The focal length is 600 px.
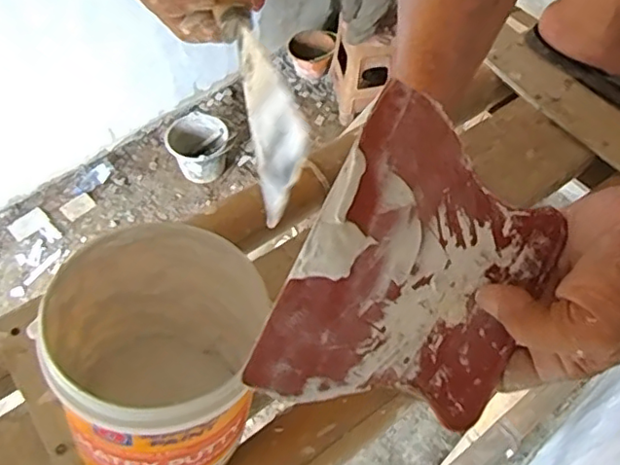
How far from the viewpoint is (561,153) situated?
28.66 inches

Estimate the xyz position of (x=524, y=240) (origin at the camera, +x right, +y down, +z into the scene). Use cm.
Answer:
(11.7, 0.4, 32.8)

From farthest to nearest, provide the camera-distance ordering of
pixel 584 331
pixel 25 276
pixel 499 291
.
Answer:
pixel 25 276 → pixel 499 291 → pixel 584 331

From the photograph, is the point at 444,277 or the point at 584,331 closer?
the point at 584,331

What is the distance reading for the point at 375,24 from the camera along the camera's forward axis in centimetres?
274.5

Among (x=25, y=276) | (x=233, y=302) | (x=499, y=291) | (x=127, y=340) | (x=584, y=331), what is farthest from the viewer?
(x=25, y=276)

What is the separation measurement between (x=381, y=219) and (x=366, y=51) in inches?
105.33

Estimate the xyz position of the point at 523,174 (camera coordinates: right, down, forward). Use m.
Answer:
(0.258, -0.070, 0.724)

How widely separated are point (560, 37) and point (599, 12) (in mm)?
65

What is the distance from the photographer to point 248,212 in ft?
2.191

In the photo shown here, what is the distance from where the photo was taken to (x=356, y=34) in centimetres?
275.1

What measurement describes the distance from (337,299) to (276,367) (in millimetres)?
46

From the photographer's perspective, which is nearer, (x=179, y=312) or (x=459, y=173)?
(x=459, y=173)

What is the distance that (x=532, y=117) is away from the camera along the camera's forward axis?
0.760 meters

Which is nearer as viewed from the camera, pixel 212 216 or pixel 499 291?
pixel 499 291

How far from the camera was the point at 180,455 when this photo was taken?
1.375 feet

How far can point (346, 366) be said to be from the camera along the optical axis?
31.2cm

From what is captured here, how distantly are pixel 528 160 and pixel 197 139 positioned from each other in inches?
92.43

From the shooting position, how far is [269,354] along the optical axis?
0.994 feet

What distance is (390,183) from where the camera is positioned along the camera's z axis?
309 millimetres

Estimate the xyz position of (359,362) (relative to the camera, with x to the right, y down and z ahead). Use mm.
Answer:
(26, 68, 313)

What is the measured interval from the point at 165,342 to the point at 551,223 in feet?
1.173

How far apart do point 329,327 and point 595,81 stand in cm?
65.1
